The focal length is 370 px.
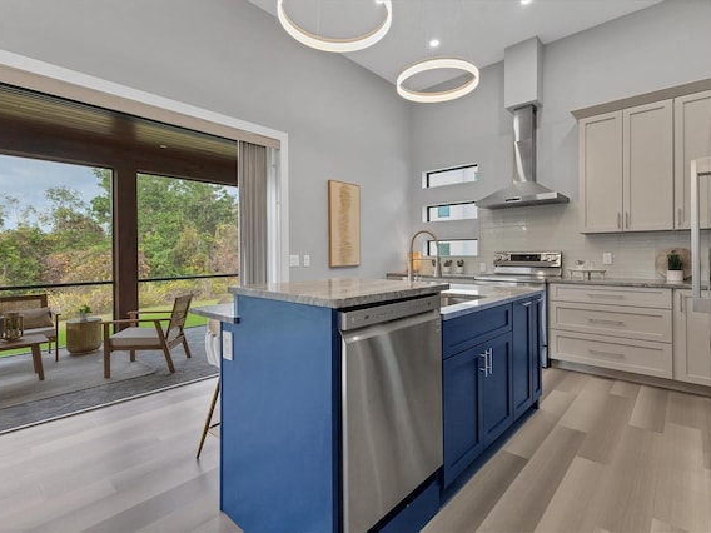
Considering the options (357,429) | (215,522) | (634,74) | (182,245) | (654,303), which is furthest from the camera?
(182,245)

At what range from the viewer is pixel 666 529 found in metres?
1.50

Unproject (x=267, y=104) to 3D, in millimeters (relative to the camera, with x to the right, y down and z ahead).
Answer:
(-851, -1574, 3575)

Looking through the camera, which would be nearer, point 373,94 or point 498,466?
point 498,466

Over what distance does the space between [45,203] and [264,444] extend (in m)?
5.86

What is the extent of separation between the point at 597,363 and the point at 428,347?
275cm

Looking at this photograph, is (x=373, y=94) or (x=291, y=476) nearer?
(x=291, y=476)

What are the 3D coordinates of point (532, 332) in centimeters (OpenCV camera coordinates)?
(125, 46, 254)

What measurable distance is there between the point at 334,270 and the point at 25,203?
4.49 metres

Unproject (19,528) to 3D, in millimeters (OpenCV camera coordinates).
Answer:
(-1434, 1120, 1602)

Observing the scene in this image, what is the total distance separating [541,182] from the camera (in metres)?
4.25

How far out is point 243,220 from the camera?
3455 mm

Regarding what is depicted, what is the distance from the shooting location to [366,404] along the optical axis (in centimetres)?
128

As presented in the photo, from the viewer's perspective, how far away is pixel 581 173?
3.67 m

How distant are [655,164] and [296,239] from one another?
3.47 meters

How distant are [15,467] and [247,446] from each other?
61.6 inches

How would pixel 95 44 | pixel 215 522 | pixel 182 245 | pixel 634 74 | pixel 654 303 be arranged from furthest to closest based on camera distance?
pixel 182 245 → pixel 634 74 → pixel 654 303 → pixel 95 44 → pixel 215 522

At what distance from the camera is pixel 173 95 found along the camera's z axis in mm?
2927

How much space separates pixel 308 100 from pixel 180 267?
14.3ft

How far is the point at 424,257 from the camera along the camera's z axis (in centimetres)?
534

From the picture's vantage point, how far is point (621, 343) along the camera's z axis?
10.7 ft

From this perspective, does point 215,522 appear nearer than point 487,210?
Yes

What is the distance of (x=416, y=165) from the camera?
545 cm
